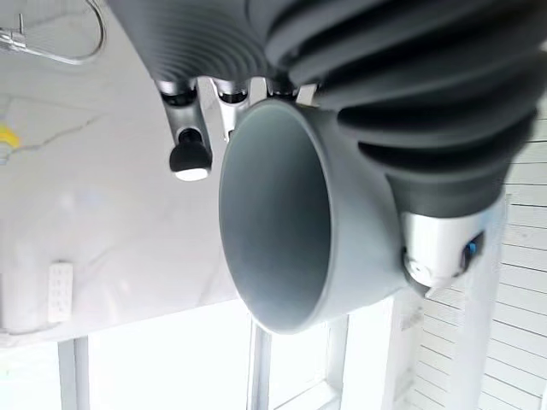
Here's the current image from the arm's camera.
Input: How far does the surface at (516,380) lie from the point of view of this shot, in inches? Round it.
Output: Approx. 63 inches
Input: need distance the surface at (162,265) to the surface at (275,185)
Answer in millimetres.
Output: Approx. 1109 millimetres
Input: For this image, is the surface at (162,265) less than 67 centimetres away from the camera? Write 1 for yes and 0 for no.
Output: 0
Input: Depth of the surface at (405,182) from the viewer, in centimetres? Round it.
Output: Approx. 7 centimetres
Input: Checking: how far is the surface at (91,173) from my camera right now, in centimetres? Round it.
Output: Approx. 91 centimetres
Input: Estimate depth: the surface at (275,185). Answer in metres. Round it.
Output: Approx. 0.14 metres
